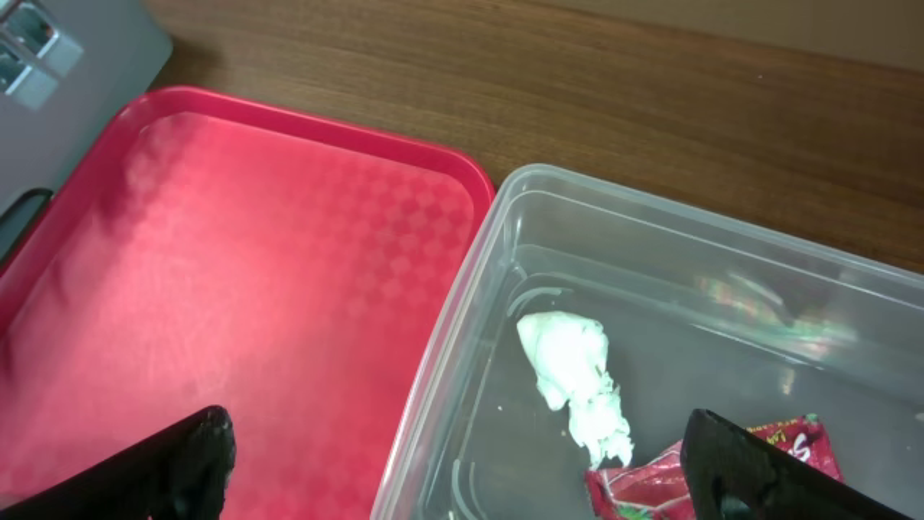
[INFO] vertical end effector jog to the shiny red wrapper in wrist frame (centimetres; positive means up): -14.1
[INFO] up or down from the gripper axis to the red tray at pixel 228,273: down
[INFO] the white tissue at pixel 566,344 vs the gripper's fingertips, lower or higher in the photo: higher
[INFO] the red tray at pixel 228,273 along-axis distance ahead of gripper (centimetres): 20.8
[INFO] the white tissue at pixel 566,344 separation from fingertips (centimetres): 16.9
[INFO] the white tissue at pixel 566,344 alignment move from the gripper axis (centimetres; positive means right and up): [5.8, -7.6]
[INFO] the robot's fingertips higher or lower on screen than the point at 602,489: higher
